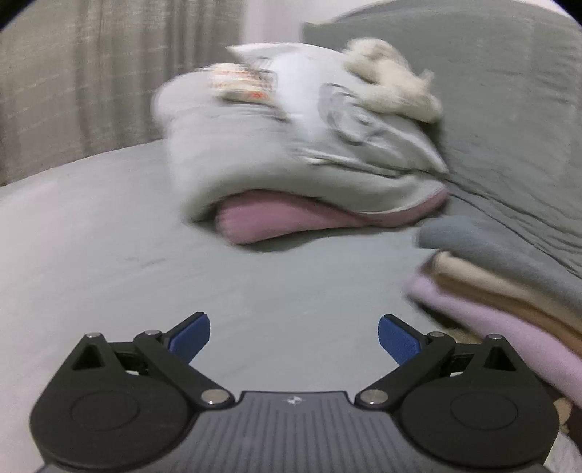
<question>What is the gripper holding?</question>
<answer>The gripper isn't holding anything.</answer>
<question>I want the one farther from the camera, point x=505, y=281 or the bedsheet @ x=146, y=255.</question>
<answer>the bedsheet @ x=146, y=255</answer>
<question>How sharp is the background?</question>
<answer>Blurry, with ghosted edges</answer>
<question>Of the two, point x=111, y=318 and point x=185, y=273, which one is farther back?</question>
<answer>point x=185, y=273</answer>
<question>Does point x=310, y=58 sit beyond the 40 centimetres mark from the camera?</question>
<answer>yep</answer>
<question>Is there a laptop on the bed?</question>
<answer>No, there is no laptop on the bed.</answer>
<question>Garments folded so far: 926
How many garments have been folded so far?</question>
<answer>So far, 926 garments have been folded.</answer>
<question>In terms of depth, which comes first from the camera: point x=266, y=384 or the spot @ x=342, y=124?</question>
<answer>point x=266, y=384</answer>
